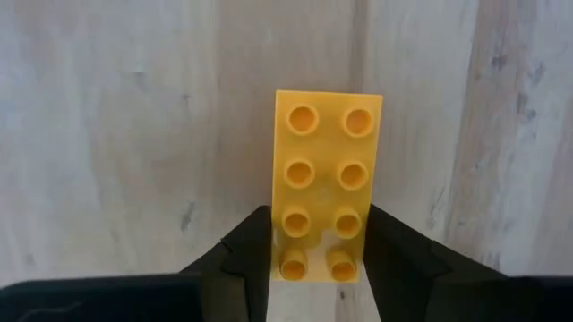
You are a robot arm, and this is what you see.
1. What depth would a depth sensor at the camera report for the yellow brick at (324, 197)? Report lengths in inches.
3.5
2. How broad is the yellow brick at (324, 197)? Report lengths in inches.
1.2
3. Let me know the length of the yellow brick at (324, 197). Report lengths in inches.
2.4
